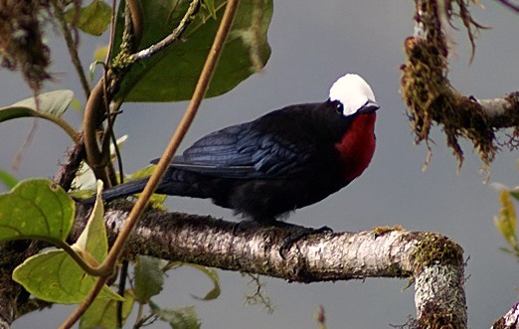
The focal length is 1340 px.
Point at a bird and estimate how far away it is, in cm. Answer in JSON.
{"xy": [277, 157], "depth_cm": 76.6}
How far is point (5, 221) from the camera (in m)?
0.550
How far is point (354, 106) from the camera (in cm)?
75.2
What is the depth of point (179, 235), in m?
0.703
